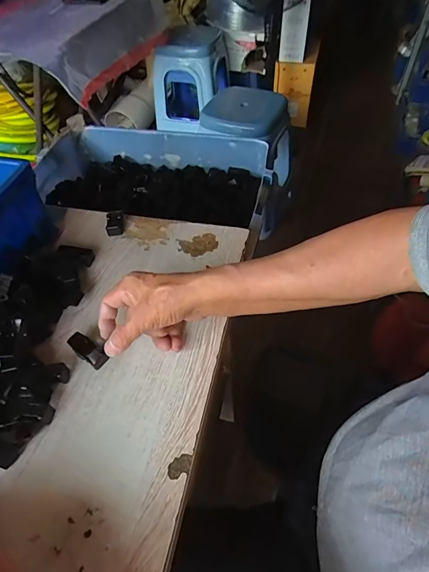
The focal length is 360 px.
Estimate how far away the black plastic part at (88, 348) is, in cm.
43.9
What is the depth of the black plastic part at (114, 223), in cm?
56.7
